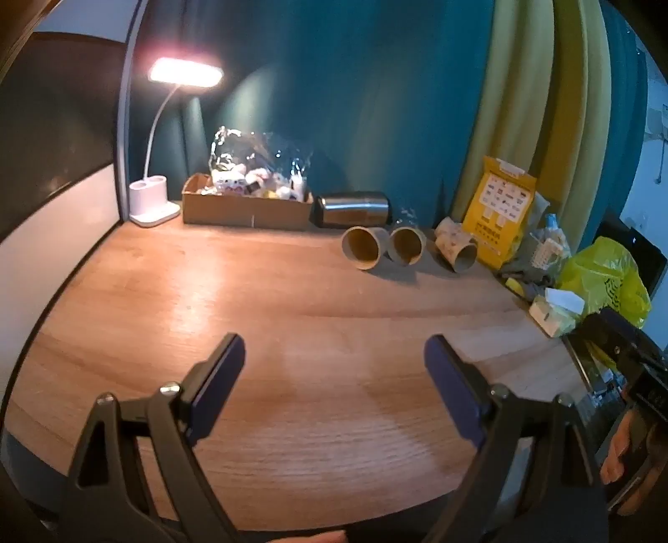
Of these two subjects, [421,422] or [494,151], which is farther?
[494,151]

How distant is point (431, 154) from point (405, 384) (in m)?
0.562

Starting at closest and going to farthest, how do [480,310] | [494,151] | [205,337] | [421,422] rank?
[421,422] → [205,337] → [480,310] → [494,151]

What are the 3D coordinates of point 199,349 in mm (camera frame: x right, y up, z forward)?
(-141, -81, 237)

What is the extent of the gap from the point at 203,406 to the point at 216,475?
14.5 centimetres

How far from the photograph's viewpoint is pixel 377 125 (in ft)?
1.687

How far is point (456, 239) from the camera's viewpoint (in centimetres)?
51.8

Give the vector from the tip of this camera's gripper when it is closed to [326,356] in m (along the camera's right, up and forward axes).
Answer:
(-0.007, -0.058, 0.143)

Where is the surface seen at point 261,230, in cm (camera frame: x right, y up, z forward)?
(-13.9, 8.2, 48.2)

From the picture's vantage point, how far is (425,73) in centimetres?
43.6

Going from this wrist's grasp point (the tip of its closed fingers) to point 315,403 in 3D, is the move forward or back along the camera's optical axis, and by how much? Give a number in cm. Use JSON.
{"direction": "forward", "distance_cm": 9.2}

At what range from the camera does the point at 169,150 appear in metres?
0.414

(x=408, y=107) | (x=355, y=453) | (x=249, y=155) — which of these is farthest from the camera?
(x=408, y=107)

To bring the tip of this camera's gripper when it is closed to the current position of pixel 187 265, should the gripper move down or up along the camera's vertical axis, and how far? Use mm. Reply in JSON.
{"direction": "up", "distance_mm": 46}

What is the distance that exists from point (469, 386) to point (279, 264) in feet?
1.169

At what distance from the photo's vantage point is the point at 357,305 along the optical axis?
0.358m

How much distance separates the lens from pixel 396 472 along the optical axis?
6.77 inches

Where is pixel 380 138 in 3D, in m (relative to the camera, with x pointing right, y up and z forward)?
(0.111, 0.313, 0.536)

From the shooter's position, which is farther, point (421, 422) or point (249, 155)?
point (249, 155)

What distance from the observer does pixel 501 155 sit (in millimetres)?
566

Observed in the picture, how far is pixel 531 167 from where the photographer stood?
613 mm

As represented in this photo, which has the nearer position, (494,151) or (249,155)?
(249,155)

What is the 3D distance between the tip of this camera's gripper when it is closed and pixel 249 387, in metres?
0.140

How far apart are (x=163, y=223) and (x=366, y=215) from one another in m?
0.431

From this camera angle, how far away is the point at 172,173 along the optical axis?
0.452m

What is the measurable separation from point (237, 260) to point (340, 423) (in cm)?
28.2

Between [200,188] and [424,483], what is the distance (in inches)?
24.23
